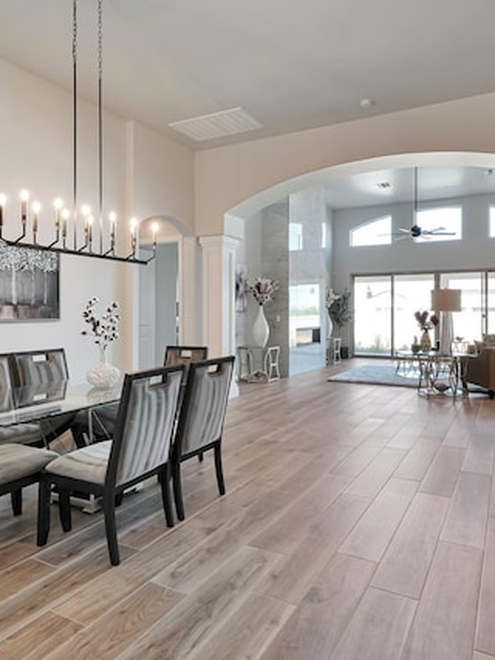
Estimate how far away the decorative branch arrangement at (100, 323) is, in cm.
323.4
